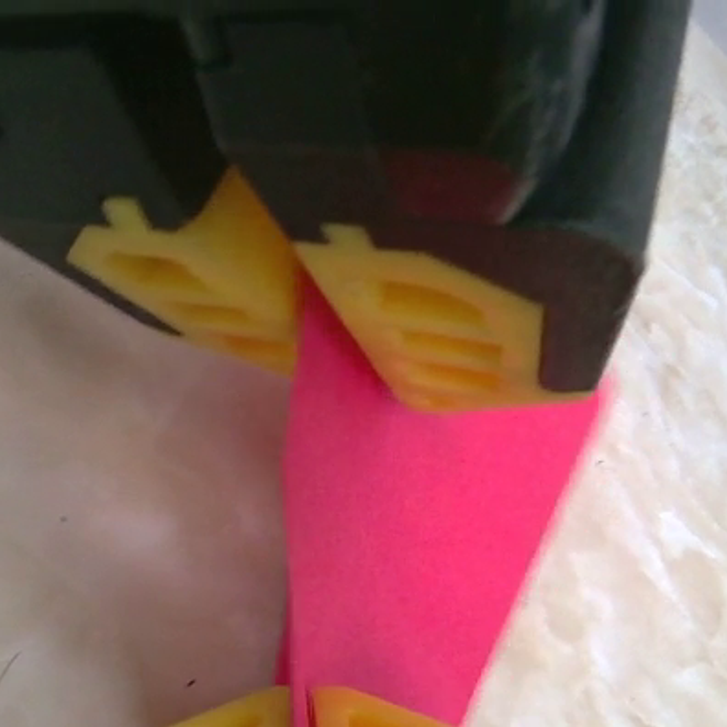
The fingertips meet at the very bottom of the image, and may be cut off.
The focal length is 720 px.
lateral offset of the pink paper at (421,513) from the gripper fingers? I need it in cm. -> About 2.0 cm right.
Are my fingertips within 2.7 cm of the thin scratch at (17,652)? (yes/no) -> no
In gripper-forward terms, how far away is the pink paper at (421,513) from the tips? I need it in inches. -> About 1.6 in along the axis.
